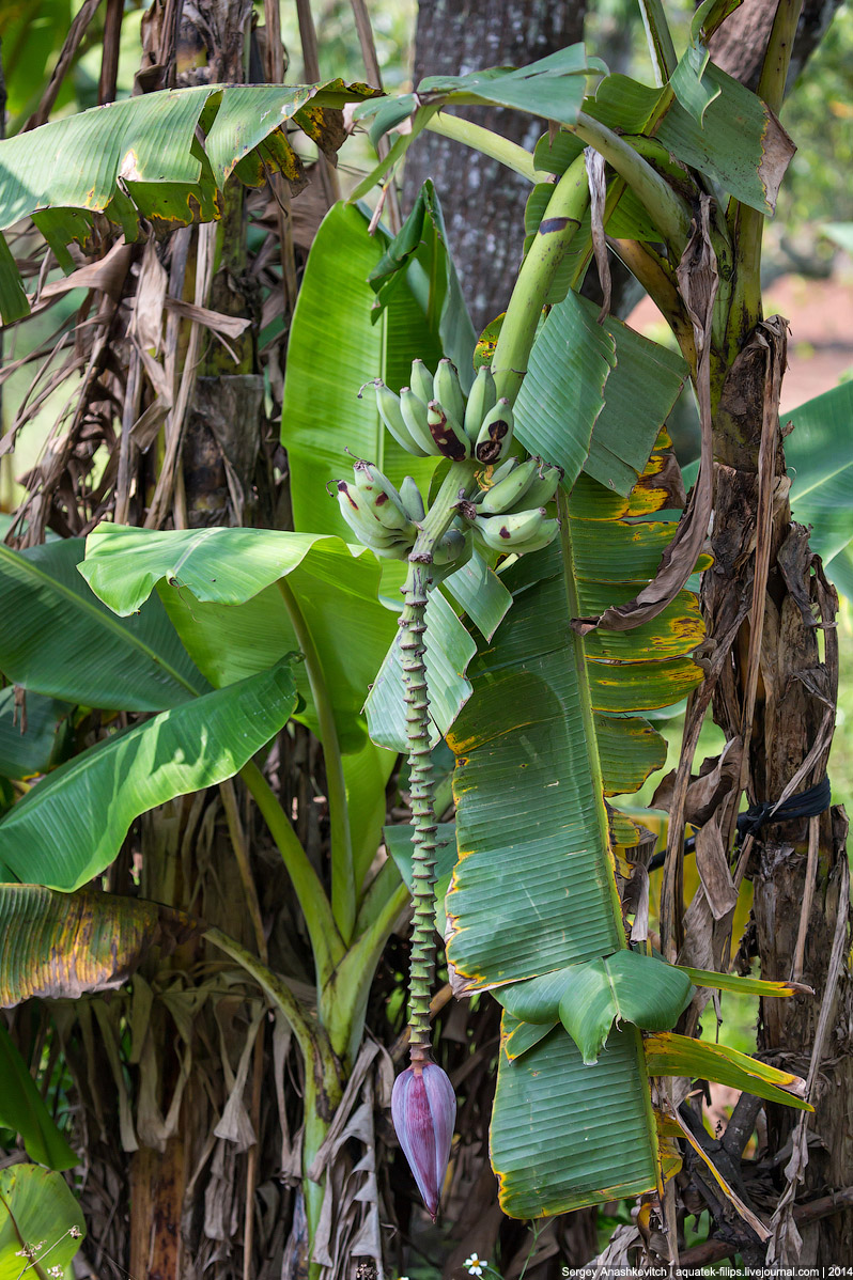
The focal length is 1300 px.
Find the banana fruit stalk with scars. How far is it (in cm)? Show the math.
Location: (433, 551)
Edge pixels: (433, 1217), (452, 367)
Apparent size = √((452 - 433)² + (1217 - 367)²) = 850 px
Real size ≈ 104.8 cm
Distance = focal length × real size / apparent size = 1300 × 104.8 / 850 = 160.3 cm
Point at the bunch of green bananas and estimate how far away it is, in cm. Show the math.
Location: (447, 415)
Edge pixels: (359, 393), (511, 433)
Apparent size = √((511 - 359)² + (433 - 393)²) = 157 px
Real size ≈ 19.9 cm
Distance = focal length × real size / apparent size = 1300 × 19.9 / 157 = 164.8 cm
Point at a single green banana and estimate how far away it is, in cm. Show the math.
Location: (394, 418)
Edge pixels: (373, 379), (418, 457)
Apparent size = √((418 - 373)² + (457 - 379)²) = 90 px
Real size ≈ 12.1 cm
Distance = focal length × real size / apparent size = 1300 × 12.1 / 90 = 174.8 cm
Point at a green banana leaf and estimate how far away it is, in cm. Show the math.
Location: (561, 842)
Edge pixels: (548, 1207), (580, 478)
Apparent size = √((580 - 548)² + (1207 - 478)²) = 730 px
Real size ≈ 101.8 cm
Distance = focal length × real size / apparent size = 1300 × 101.8 / 730 = 181.3 cm
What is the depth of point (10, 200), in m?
1.927
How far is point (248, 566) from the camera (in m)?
1.785
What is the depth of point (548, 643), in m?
1.883
